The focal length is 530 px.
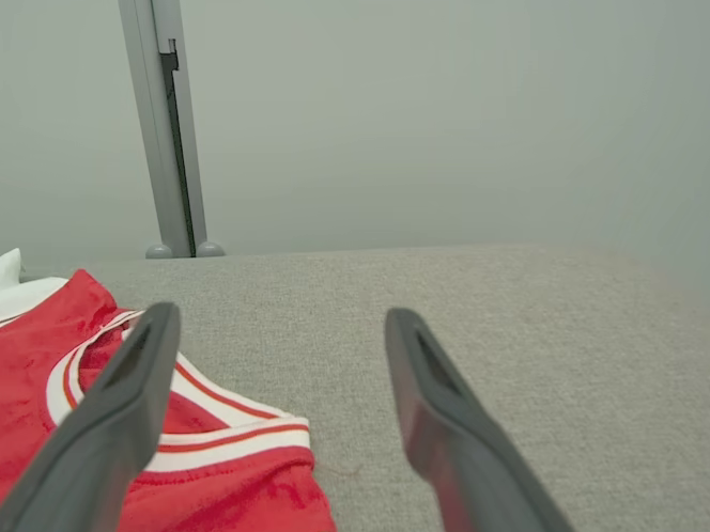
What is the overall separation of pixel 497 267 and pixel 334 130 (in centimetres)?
32.4

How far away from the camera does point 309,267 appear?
0.402 metres

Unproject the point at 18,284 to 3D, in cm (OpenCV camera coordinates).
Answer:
(-23.1, 1.2, 33.3)

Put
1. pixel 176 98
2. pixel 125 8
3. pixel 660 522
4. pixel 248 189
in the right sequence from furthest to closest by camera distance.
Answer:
pixel 248 189
pixel 176 98
pixel 125 8
pixel 660 522

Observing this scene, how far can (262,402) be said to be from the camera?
254 millimetres

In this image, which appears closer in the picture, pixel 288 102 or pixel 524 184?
pixel 288 102

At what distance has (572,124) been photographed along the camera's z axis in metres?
0.686

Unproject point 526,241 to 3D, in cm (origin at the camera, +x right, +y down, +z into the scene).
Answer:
(23.1, -3.2, 75.5)

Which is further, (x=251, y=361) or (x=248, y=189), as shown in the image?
(x=248, y=189)

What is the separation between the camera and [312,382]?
269 millimetres

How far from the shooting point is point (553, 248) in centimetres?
45.5

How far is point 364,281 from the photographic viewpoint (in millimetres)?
380

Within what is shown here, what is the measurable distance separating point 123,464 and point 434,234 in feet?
2.235

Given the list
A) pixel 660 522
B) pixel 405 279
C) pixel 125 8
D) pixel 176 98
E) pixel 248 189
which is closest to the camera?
pixel 660 522

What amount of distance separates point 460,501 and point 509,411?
0.200 m

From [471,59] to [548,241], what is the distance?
27.2 centimetres

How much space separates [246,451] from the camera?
20.9 centimetres

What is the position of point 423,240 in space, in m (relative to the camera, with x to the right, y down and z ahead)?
(0.091, -0.034, 0.738)

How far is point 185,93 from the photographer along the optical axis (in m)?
0.612

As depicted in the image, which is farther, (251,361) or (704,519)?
(251,361)

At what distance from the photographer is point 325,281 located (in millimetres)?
378

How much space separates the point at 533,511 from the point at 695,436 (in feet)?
0.781

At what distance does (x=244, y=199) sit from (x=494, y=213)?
0.332 meters
